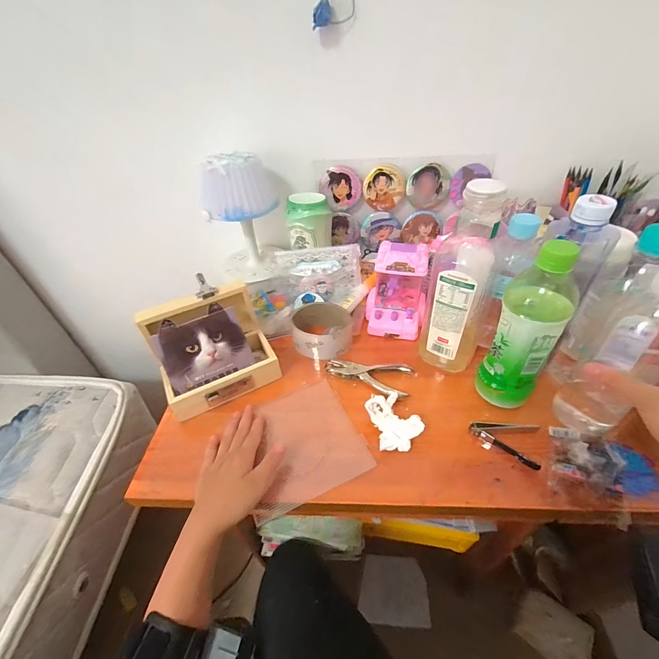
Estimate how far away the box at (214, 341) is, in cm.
45.0
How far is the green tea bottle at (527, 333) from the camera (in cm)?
37.3
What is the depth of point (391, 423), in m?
0.39
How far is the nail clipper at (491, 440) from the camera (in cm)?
39.1
